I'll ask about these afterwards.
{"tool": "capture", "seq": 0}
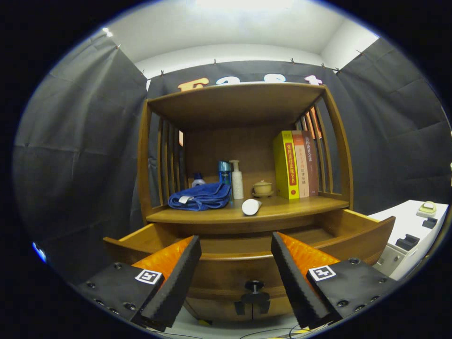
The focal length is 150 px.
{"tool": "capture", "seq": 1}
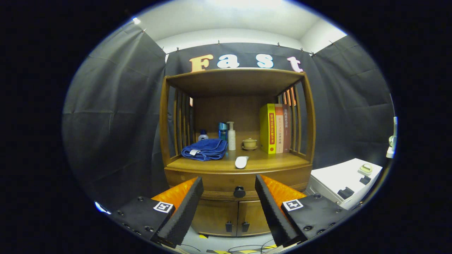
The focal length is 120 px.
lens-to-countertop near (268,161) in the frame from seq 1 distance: 43.5 cm
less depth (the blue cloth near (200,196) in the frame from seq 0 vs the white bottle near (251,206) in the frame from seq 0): The white bottle
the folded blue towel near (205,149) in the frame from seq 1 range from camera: 50.0 cm
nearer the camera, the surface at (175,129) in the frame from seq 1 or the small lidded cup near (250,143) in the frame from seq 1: The surface at (175,129) in the frame from seq 1
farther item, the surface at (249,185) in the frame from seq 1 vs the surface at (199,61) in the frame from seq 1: The surface at (199,61) in the frame from seq 1
